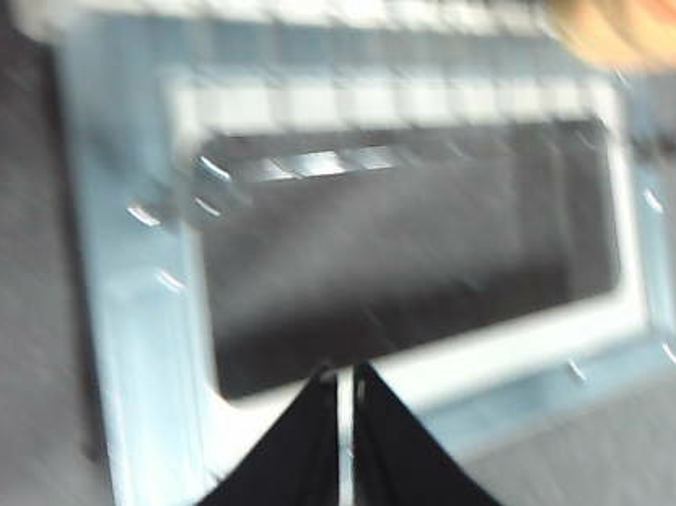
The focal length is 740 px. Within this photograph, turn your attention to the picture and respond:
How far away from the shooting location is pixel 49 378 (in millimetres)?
248

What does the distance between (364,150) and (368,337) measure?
8.2cm

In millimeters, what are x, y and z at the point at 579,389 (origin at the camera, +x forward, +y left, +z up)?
(335, -108, -61)

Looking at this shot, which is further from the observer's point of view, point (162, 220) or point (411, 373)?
point (411, 373)

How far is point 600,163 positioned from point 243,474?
378mm

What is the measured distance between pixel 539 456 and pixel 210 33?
0.267m

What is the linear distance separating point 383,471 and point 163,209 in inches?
6.14

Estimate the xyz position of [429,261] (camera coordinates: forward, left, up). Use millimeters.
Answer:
(342, -42, -4)

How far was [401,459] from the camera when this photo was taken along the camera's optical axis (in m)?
0.088

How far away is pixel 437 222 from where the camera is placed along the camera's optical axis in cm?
34.6

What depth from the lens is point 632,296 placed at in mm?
367

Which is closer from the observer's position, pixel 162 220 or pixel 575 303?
pixel 162 220

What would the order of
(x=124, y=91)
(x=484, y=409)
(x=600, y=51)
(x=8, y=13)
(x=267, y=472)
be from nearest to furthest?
(x=267, y=472), (x=124, y=91), (x=8, y=13), (x=600, y=51), (x=484, y=409)

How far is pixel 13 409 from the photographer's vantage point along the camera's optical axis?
24.1 cm

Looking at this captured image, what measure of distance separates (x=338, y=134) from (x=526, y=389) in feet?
0.444

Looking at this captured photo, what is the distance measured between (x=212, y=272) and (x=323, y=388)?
175mm

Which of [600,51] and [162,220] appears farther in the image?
[600,51]

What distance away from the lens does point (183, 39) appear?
9.46 inches

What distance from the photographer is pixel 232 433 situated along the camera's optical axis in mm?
237

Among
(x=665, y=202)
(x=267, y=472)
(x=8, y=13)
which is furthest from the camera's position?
(x=665, y=202)

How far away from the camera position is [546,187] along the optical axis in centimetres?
39.2

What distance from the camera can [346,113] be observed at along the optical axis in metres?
0.315

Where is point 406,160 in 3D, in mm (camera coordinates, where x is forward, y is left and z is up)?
(335, -31, 42)
